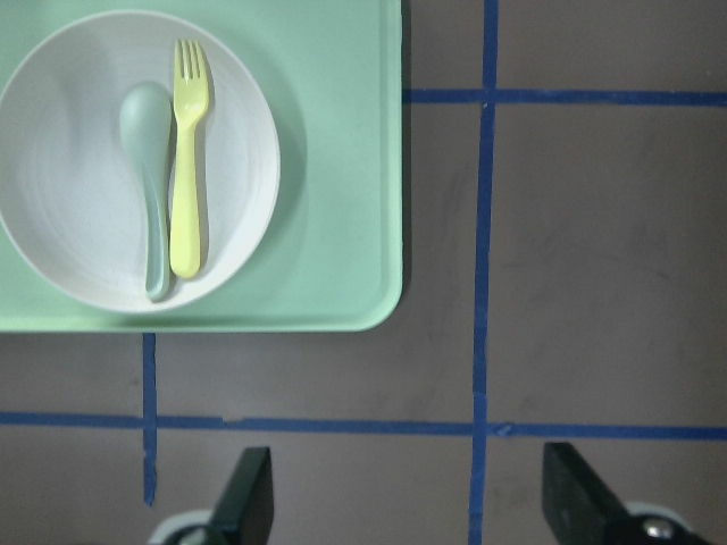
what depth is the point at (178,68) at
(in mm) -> about 361 mm
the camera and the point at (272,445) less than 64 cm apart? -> yes
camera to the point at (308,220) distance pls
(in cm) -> about 38.0 cm
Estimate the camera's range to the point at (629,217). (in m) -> about 0.375 m
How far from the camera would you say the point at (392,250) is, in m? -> about 0.373 m
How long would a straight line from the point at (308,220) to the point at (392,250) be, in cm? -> about 6.4 cm
